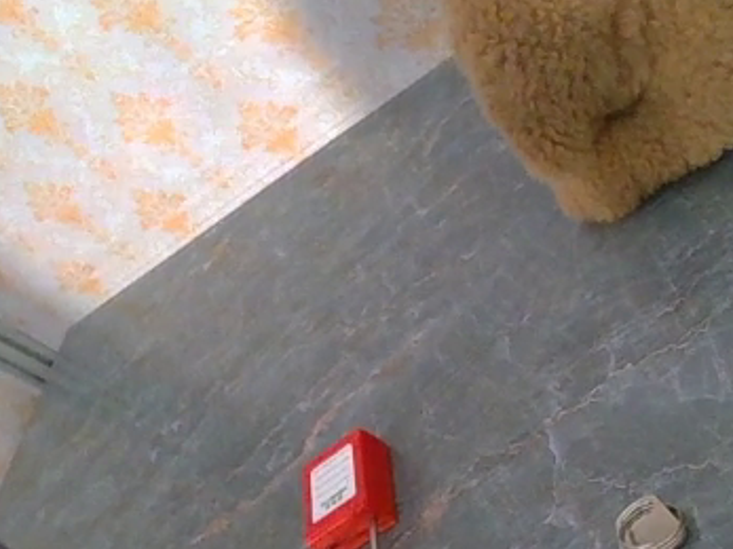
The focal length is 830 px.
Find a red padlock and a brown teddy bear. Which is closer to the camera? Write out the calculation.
Red padlock: at (349, 480), depth: about 35.8 cm
Brown teddy bear: at (636, 28), depth: about 27.2 cm
Comparison: 27.2 < 35.8
Closer: brown teddy bear
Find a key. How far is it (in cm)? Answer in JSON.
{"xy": [649, 528], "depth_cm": 26.6}
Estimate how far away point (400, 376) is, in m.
0.41
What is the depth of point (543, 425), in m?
0.33
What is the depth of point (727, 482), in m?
0.26
